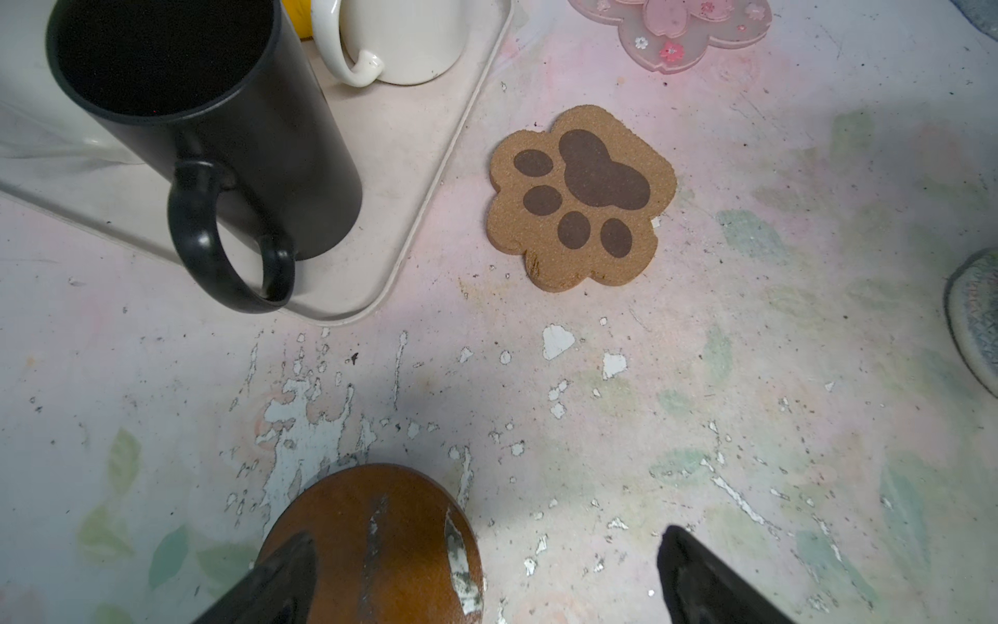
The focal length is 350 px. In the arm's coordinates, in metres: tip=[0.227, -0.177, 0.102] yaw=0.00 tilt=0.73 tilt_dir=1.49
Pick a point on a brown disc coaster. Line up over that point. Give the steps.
Brown disc coaster: pixel (378, 544)
Spot straight below the gripper: (475, 482)
Offset right in the image: about -0.047 m
Offset up in the image: about -0.025 m
Image right, in the arm's axes = (cos(yaw), sin(yaw)) = (cos(0.00), sin(0.00)) = (1.000, 0.000)
Image up, in the arm's axes = (-sin(yaw), cos(yaw)) = (0.000, 1.000)
Move = offset right * image right + offset up * image up = -0.047 * (1.000, 0.000) + (-0.025) * (0.000, 1.000) = (-0.047, -0.025) m
New position = tip + move = (0.227, -0.177) + (-0.047, -0.025) = (0.180, -0.202) m
Distance to move = sqrt((-0.047)^2 + (-0.025)^2) = 0.053 m
Lined up before moving (within 0.02 m)? 0.053 >= 0.02, so no
